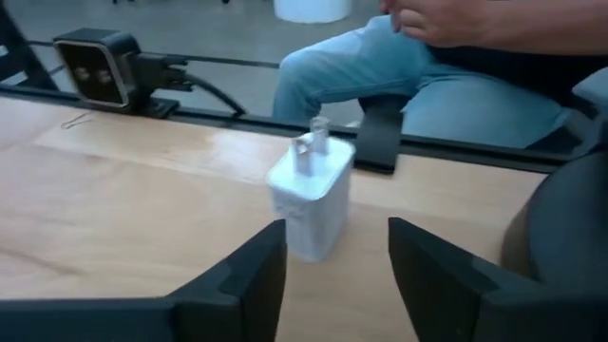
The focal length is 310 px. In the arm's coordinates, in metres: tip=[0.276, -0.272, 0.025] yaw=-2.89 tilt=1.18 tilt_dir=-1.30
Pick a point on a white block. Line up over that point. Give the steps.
White block: at (311, 201)
Where the gripper would land: (334, 274)
Error right in the image ≈ -0.008 m
Error up in the image ≈ 0.005 m
Image right, in the arm's axes = (cos(yaw), sin(yaw)) = (cos(-2.89), sin(-2.89)) = (-0.969, -0.249)
Image up, in the arm's axes = (-sin(yaw), cos(yaw)) = (0.249, -0.969)
Move = error right · image right + error up · image up = -0.008 · (-0.969, -0.249) + 0.005 · (0.249, -0.969) = (0.009, -0.003) m
Target = tip + move = (0.276, -0.272) + (0.009, -0.003) = (0.285, -0.275) m
Distance to move = √(0.009² + (-0.003)²) = 0.009 m
Already lined up (within 0.02 m)? 0.009 < 0.02, so yes
